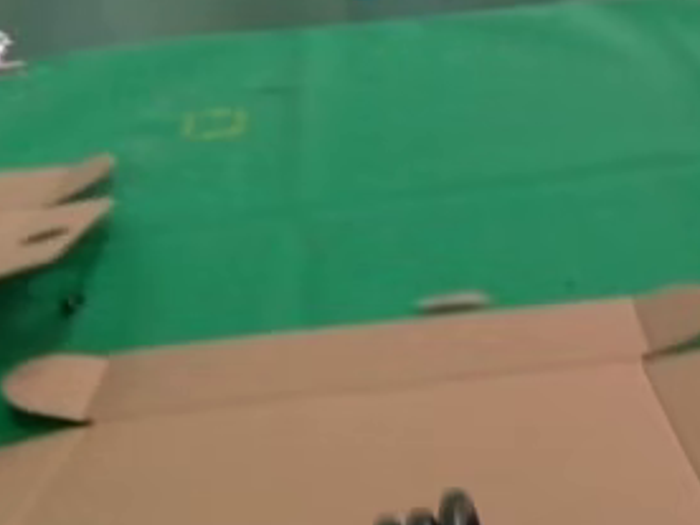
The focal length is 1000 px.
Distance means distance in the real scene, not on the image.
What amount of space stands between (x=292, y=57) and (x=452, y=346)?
14.61 inches

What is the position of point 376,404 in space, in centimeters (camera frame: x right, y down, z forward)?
(1.2, 5.7, 41.2)

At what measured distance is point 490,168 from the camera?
572 mm

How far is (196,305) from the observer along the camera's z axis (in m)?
0.502

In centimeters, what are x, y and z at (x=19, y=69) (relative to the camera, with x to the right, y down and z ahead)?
(-24.5, -14.6, 78.7)

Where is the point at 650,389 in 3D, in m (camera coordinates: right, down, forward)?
(0.118, 0.050, 0.383)

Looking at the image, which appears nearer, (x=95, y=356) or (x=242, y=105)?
(x=95, y=356)

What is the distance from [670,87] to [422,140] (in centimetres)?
17.2

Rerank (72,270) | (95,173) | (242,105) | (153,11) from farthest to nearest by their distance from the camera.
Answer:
(153,11)
(242,105)
(95,173)
(72,270)

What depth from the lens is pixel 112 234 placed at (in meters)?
0.569

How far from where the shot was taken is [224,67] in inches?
29.41

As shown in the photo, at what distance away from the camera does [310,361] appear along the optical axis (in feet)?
1.466

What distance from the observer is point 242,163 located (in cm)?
61.8

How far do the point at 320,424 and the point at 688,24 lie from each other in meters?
0.469

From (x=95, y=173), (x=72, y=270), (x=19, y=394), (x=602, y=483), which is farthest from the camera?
(x=95, y=173)

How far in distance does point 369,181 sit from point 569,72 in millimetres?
185

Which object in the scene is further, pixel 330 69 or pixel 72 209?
pixel 330 69

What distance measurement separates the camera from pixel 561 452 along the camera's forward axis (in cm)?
35.2

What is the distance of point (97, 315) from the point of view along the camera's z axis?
1.659 ft

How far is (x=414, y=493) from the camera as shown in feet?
1.145

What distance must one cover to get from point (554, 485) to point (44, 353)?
258 millimetres

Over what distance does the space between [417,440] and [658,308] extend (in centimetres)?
13.4

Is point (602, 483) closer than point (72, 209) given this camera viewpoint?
Yes
